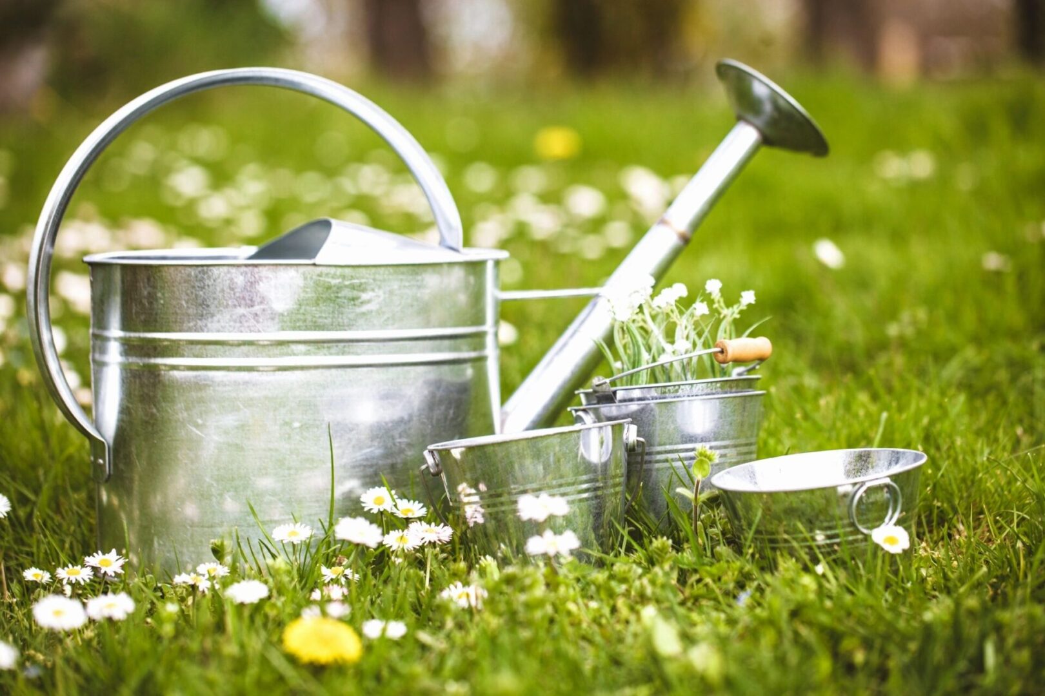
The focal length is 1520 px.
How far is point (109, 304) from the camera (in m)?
0.818
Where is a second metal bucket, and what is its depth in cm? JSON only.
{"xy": [537, 482], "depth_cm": 75.4}
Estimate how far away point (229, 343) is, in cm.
79.2
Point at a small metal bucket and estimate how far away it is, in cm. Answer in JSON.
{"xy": [820, 495], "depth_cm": 72.8}
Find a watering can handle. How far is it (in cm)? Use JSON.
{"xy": [133, 115], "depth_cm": 81.2}
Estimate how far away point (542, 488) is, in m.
0.755
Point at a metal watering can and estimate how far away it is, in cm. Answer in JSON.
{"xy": [322, 343], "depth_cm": 79.8}
